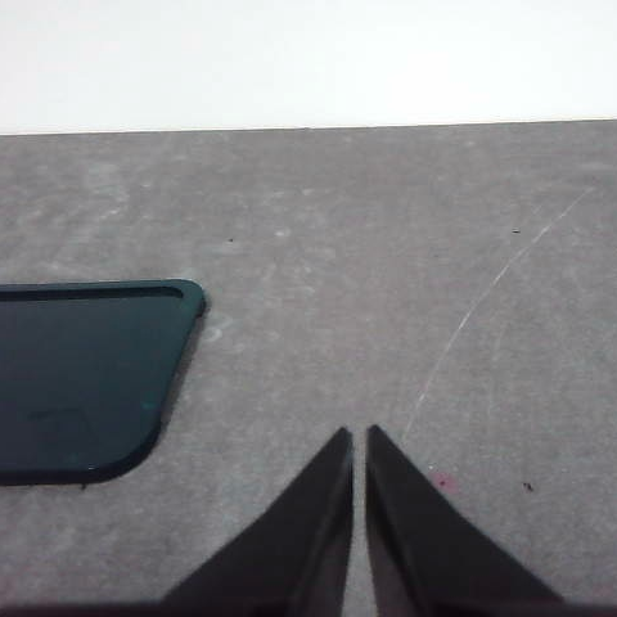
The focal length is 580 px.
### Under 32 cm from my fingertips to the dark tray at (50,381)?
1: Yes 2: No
1

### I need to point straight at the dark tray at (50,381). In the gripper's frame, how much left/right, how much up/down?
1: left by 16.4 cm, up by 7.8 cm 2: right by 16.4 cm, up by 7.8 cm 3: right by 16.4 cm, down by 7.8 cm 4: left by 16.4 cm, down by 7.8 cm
4

